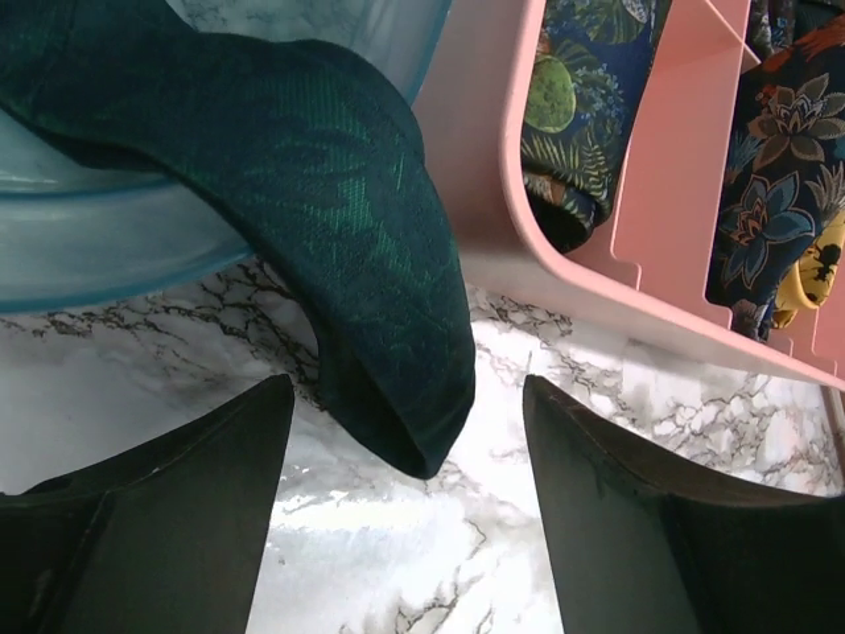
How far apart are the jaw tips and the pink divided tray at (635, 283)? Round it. around 7 centimetres
